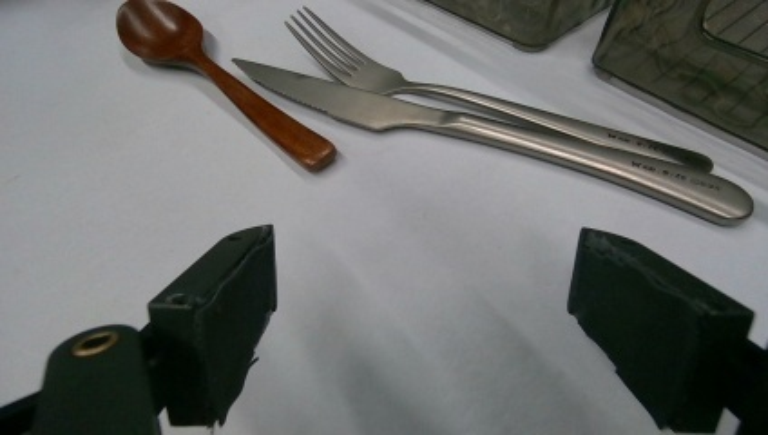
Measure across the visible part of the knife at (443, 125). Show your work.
Physical size ≈ 22.0 cm
Endpoints: (244, 71), (753, 209)
Apparent size = √((753 - 244)² + (209 - 71)²) = 527 px
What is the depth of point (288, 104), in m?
0.191
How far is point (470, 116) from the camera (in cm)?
16.7
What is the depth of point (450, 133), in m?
0.167
